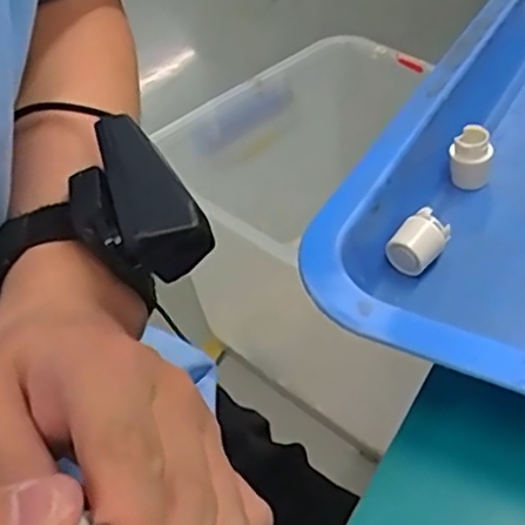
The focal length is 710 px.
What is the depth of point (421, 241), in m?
0.312
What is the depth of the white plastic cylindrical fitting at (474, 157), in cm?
35.9
